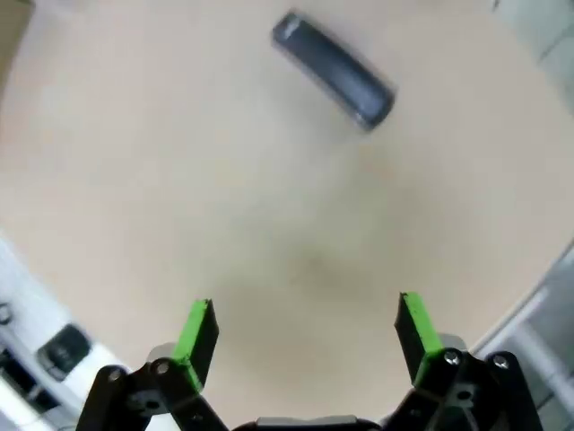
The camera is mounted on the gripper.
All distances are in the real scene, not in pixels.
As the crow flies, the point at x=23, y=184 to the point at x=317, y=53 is 39.5 centimetres.
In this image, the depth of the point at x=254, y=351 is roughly 35.5 centimetres.
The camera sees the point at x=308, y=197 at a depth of 30.5 centimetres.
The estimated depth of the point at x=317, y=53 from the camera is 23.6 centimetres.
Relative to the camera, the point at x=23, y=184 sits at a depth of 33.3 centimetres.
